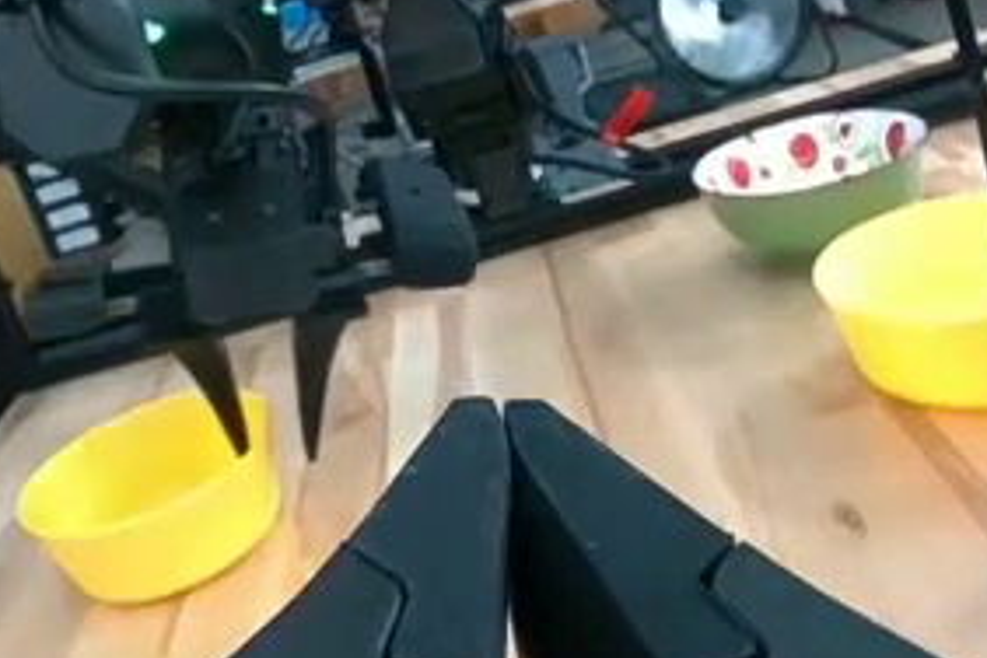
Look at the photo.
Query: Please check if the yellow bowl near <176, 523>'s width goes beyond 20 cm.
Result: no
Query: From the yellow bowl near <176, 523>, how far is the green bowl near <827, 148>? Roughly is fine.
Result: about 41 cm
